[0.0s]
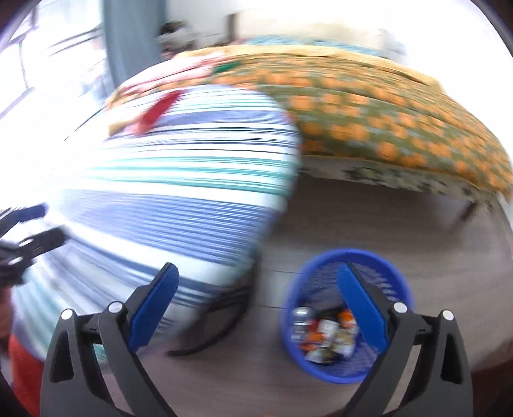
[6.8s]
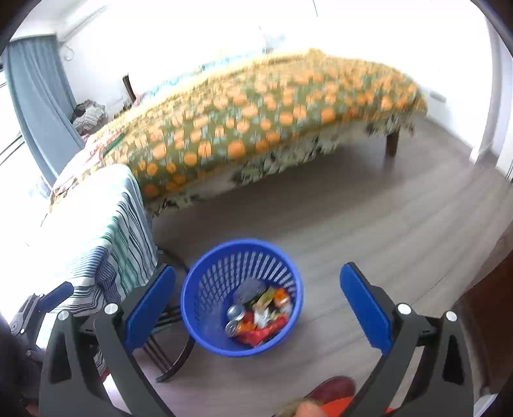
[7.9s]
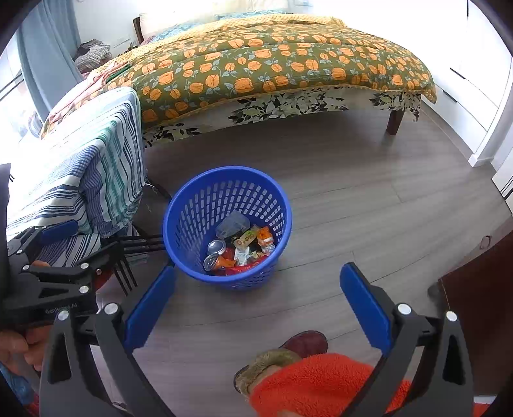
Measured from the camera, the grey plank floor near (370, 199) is 656 mm away.
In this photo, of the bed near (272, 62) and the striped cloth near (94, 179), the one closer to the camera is the striped cloth.
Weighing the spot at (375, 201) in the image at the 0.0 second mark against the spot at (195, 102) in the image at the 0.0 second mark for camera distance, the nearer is the spot at (195, 102) in the image at the 0.0 second mark.
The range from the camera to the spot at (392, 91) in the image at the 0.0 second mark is 404 mm.
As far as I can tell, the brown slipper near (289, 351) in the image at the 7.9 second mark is 378 mm from the camera.
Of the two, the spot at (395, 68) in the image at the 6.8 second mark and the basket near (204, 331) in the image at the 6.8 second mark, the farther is the spot at (395, 68) in the image at the 6.8 second mark.
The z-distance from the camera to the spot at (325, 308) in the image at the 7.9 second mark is 485 mm.
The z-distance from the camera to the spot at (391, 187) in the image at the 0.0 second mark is 585 mm.
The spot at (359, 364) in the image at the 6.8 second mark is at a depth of 369 mm.
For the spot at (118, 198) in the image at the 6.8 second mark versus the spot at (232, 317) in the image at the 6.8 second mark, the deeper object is the spot at (232, 317) in the image at the 6.8 second mark.
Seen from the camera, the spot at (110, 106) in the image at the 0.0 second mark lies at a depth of 511 mm.
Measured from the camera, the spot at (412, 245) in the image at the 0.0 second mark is 598 mm away.
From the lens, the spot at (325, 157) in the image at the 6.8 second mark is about 998 mm away.
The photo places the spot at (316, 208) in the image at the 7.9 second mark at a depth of 657 mm.
